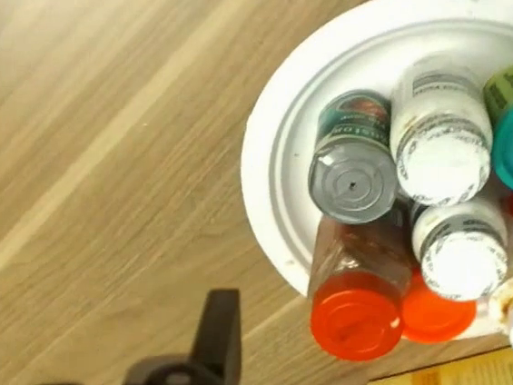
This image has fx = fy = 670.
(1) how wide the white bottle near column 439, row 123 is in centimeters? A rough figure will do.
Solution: 4 centimeters
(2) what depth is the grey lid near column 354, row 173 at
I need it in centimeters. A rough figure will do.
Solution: 31 centimeters
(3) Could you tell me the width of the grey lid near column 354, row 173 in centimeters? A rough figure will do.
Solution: 4 centimeters
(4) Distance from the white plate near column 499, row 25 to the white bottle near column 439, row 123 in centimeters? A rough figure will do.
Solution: 7 centimeters
